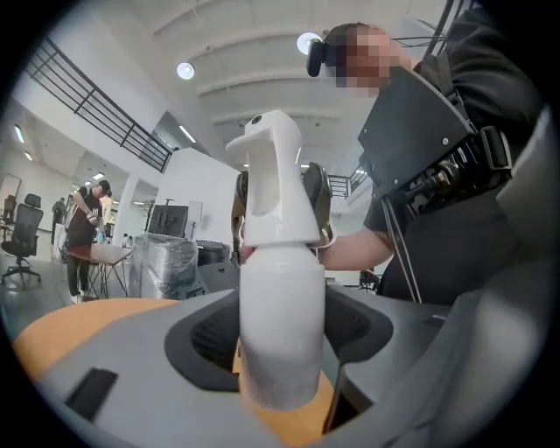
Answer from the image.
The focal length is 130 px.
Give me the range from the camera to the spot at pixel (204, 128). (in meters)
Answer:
About 5.558 m from the camera.
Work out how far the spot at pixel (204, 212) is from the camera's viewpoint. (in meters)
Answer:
Around 3.435 m.
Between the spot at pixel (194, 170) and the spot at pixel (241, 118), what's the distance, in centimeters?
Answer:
~415.7 cm
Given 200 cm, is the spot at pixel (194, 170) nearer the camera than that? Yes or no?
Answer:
No
